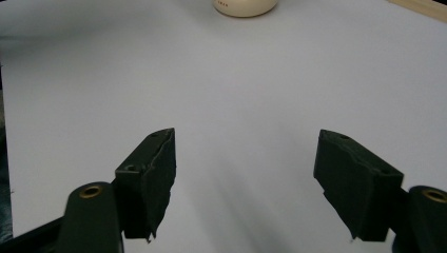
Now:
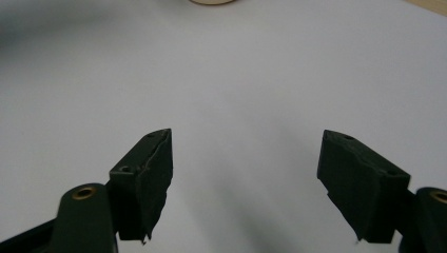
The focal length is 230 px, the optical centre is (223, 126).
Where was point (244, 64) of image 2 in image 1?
[274, 80]
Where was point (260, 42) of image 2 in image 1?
[290, 58]
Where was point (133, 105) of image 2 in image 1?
[164, 115]
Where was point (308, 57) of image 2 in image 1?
[339, 76]
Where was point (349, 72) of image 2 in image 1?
[382, 93]
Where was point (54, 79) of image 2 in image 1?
[88, 84]
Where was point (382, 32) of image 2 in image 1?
[416, 53]
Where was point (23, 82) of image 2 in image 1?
[59, 85]
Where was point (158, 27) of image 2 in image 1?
[189, 38]
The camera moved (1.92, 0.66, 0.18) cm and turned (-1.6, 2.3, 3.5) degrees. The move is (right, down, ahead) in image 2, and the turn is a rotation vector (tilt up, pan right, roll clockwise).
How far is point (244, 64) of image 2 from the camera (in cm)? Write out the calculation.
In image 1: (274, 80)
Lens distortion: small
With the camera's turn undone = (274, 80) rotated by (1.6, -2.3, -3.5) degrees = (262, 71)
Disparity in x = 262 − 244 = 18 px
Pixels from centre = 262 − 223 = 39 px
Depth = (focal length × move right − pixels from centre × move ahead) / disparity = (230 × 1.92 − 39 × 0.18) / 18 = (441.6 − 7.02) / 18 = 434.58 / 18 = 24.1 cm
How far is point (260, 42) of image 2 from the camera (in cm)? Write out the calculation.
In image 1: (290, 58)
Lens distortion: small
With the camera's turn undone = (290, 58) rotated by (1.6, -2.3, -3.5) degrees = (276, 48)
Disparity in x = 276 − 260 = 16 px
Pixels from centre = 276 − 223 = 53 px
Depth = (focal length × move right − pixels from centre × move ahead) / disparity = (230 × 1.92 − 53 × 0.18) / 16 = (441.6 − 9.54) / 16 = 432.06 / 16 = 27.0 cm
